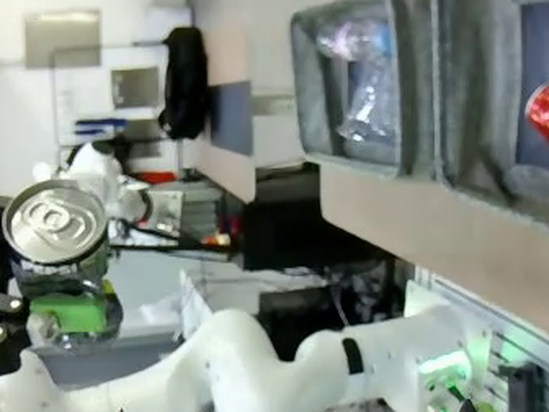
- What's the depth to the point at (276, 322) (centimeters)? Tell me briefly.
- The point at (276, 322) appears at a camera distance of 280 cm.
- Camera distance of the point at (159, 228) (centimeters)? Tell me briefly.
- From where the picture was taken, the point at (159, 228) is about 217 cm away.
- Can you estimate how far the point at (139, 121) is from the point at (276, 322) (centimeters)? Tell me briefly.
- Between the point at (276, 322) and the point at (139, 121), the distance is 338 cm.
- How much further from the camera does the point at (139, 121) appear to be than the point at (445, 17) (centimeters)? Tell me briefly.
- Relative to the point at (445, 17), the point at (139, 121) is further back by 507 cm.
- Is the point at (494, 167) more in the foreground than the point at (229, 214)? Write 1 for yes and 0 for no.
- 1
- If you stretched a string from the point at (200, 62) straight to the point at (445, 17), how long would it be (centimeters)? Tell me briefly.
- Straight-line distance, the point at (200, 62) to the point at (445, 17): 179 cm.
